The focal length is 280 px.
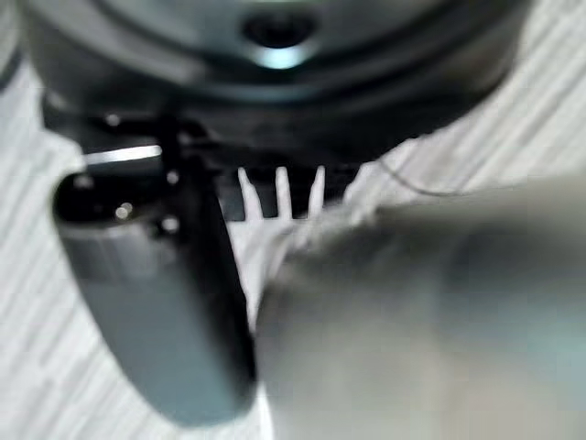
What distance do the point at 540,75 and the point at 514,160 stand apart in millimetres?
217

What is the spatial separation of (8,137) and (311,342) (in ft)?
3.111

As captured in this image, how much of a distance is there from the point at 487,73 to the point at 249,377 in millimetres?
98

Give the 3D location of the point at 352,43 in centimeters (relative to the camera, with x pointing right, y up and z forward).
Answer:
(1.0, 3.0, 4.4)

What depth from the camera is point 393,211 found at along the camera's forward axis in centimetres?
7.7

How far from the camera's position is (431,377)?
0.048 meters

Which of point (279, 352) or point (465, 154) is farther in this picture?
point (465, 154)

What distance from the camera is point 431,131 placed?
0.201ft

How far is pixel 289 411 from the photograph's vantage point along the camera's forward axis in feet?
0.206

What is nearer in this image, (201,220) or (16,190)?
(201,220)

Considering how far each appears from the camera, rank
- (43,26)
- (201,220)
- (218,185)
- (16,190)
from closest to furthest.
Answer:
(43,26)
(201,220)
(218,185)
(16,190)

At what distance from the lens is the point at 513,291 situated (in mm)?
47

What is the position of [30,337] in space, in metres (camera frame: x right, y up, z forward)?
(-0.743, -0.307, 0.778)

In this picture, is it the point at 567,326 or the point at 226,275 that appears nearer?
the point at 567,326

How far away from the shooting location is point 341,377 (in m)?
0.063

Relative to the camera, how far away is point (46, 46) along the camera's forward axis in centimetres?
4.3

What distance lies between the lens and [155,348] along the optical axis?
0.215 ft

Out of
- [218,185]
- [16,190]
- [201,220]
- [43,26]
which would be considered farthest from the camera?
[16,190]

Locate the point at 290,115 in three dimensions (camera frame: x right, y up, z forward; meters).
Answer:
(0.000, 0.022, 0.052)

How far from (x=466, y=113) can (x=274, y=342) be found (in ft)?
0.233

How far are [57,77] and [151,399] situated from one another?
76 mm

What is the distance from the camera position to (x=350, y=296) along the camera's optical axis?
6.6 centimetres
